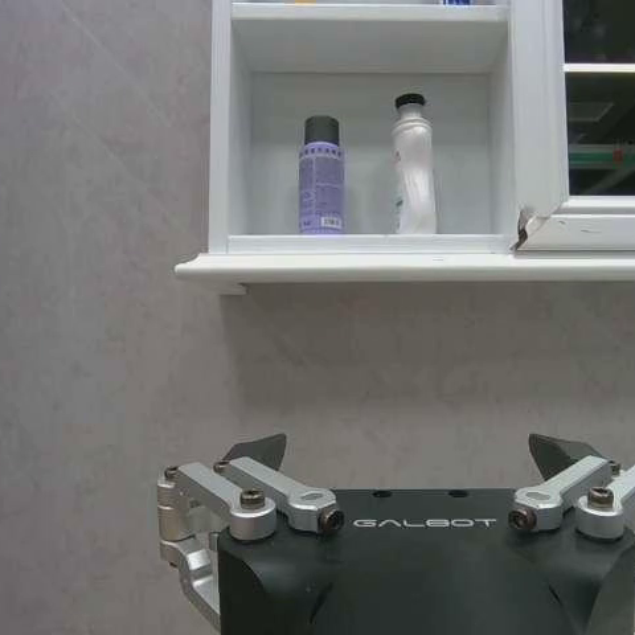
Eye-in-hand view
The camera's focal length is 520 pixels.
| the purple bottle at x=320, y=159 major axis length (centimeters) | 12 |
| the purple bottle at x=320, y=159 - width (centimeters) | 4 |
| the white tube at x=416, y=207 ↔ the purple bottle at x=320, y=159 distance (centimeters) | 10 |
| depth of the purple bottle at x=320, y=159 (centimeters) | 49 |
